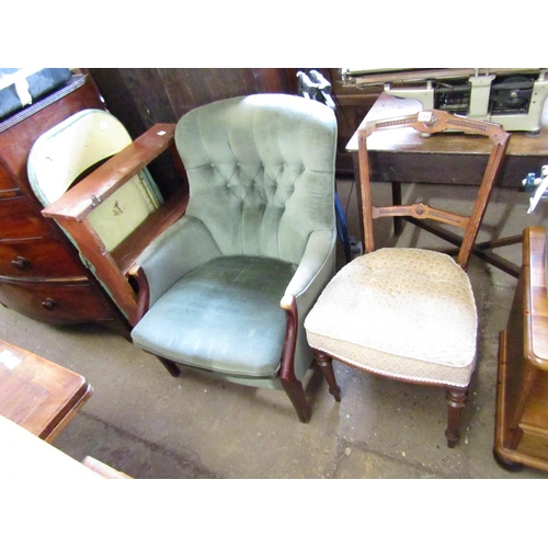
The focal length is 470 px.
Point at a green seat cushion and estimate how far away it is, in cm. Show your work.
Pixel: (221, 317)
Endpoints: (136, 343), (281, 297)
Size in the image = sqrt((281 - 136)**2 + (343 - 297)**2) = 152 px
Physical size ~ 48.0 cm
Depth = focal length * physical size / size in the image = 470 * 48.0 / 152 = 148.4 cm
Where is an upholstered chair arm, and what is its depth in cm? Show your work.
Pixel: (173, 257)
Endpoints: (139, 303), (205, 227)
Size in the image = sqrt((205 - 139)**2 + (303 - 227)**2) = 101 px
Physical size ~ 35.3 cm
Depth = focal length * physical size / size in the image = 470 * 35.3 / 101 = 164.3 cm
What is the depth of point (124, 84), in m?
1.906
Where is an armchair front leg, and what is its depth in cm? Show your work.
Pixel: (289, 360)
Endpoints: (285, 295), (300, 421)
Size in the image = sqrt((300 - 285)**2 + (421 - 295)**2) = 127 px
Physical size ~ 36.5 cm
Depth = focal length * physical size / size in the image = 470 * 36.5 / 127 = 135.1 cm
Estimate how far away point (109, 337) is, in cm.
209.1
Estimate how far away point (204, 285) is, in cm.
162.2
